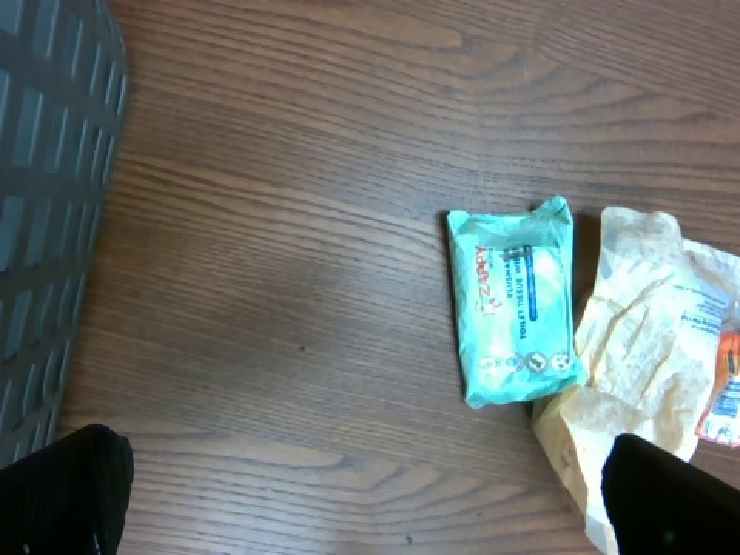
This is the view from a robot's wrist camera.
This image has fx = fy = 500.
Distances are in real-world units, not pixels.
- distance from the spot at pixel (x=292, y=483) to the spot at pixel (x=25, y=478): 28 centimeters
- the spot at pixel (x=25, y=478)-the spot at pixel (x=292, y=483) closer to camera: the spot at pixel (x=25, y=478)
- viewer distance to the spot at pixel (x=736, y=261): 34 centimeters
